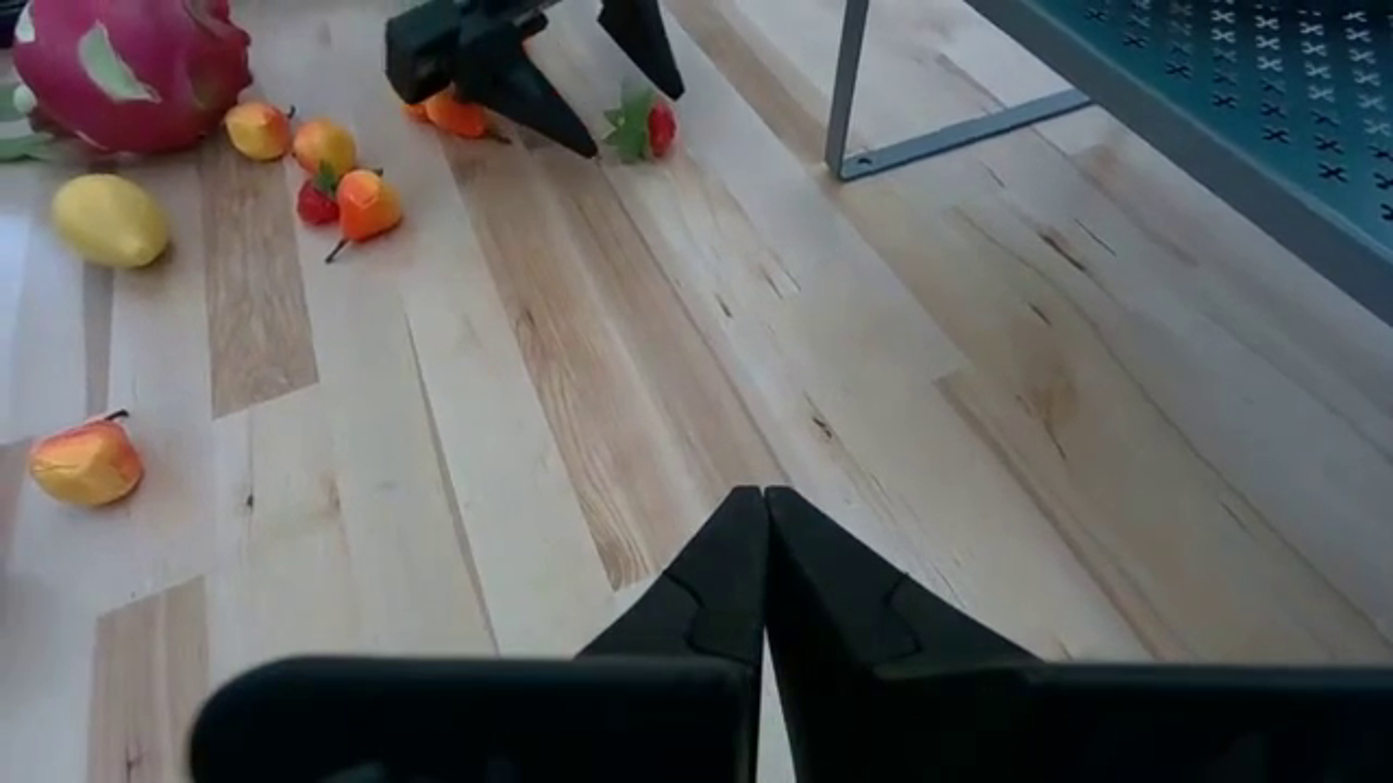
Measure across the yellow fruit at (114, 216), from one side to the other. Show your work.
Actual span: about 4.2 cm
Edge pixels: (79, 252), (142, 189)
Apparent span = sqrt((142 - 79)^2 + (252 - 189)^2) = 89 px
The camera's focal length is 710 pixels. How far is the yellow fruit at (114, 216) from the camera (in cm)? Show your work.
Depth = focal length * actual span / apparent span = 710 * 4.2 / 89 = 33.5 cm
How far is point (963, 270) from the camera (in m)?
0.335
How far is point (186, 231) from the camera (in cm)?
37.6
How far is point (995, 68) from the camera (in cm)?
42.9
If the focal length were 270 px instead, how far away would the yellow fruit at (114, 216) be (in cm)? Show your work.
Depth = focal length * actual span / apparent span = 270 * 4.2 / 89 = 12.7 cm
